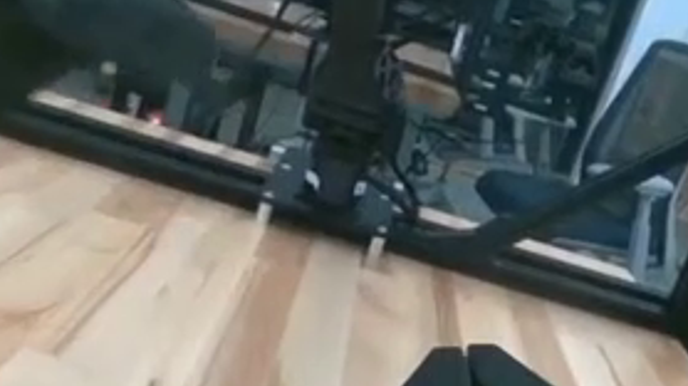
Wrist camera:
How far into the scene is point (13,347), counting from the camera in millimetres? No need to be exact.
441

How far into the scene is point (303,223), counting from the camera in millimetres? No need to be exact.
742

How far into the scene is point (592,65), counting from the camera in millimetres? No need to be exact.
2851

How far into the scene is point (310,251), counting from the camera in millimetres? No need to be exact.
695

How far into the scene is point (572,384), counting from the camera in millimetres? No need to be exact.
589

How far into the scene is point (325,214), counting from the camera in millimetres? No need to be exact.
740

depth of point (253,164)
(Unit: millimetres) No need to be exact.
830

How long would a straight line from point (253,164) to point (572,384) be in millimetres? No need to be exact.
397

